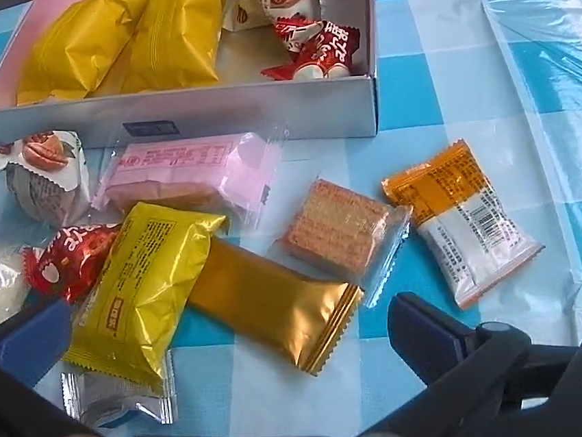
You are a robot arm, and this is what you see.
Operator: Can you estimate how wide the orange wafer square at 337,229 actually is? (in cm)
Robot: I'd say 4.8cm.
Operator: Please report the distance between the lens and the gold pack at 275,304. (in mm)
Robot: 216mm, roughly.
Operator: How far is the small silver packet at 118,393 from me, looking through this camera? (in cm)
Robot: Depth: 21.6cm.
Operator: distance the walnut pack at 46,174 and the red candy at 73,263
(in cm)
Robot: That's roughly 4.7cm.
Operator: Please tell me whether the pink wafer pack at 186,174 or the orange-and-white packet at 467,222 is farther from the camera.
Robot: the pink wafer pack
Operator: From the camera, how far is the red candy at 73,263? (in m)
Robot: Somewhere near 0.243m.
